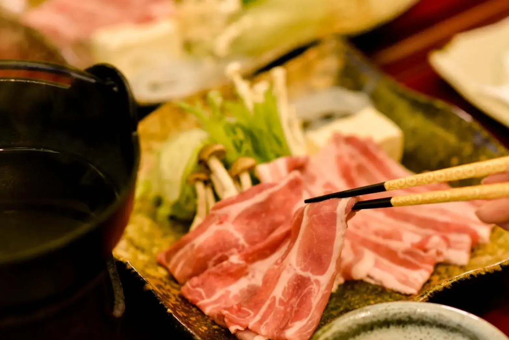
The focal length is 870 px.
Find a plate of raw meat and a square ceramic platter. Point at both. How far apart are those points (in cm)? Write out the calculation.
Plate of raw meat: at (319, 244), depth ≈ 45.5 cm
Square ceramic platter: at (419, 153), depth ≈ 58.3 cm
Difference in the image plane ≈ 8.7 cm
Depth difference = 58.3 - 45.5 = 12.8 cm
Total distance = √(difference in the image plane² + depth difference²) = √(8.7² + 12.8²) = 15.5 cm
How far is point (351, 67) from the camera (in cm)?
63.5
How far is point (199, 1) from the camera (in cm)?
69.3
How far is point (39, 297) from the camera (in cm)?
34.5
